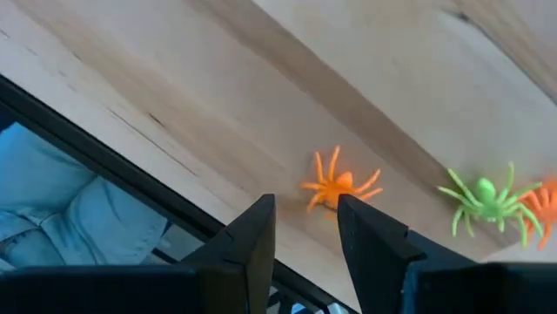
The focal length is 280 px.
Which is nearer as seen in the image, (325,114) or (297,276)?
(325,114)

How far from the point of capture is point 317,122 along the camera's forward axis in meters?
0.106

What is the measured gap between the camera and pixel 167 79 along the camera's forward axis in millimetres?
109

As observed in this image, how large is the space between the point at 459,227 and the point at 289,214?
0.240 ft

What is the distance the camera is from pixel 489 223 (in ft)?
0.374

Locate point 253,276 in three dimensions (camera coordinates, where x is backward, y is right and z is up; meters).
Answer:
(-0.064, -0.007, -0.027)

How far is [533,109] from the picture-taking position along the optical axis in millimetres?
89

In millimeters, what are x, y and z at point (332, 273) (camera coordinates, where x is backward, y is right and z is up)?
(-150, 25, -62)

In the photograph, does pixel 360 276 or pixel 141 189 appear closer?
pixel 360 276

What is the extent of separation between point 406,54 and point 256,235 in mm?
71

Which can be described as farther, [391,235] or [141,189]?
[141,189]

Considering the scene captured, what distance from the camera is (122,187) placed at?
14.6 cm

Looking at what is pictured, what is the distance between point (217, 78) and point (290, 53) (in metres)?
0.029

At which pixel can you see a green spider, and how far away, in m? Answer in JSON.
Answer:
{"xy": [487, 202], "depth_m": 0.108}

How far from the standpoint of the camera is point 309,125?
4.22 inches

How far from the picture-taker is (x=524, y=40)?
0.080 m

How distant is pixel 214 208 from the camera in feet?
0.465

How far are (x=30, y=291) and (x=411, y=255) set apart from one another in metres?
0.066

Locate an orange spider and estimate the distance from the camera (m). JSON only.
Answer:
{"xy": [338, 185], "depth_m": 0.118}
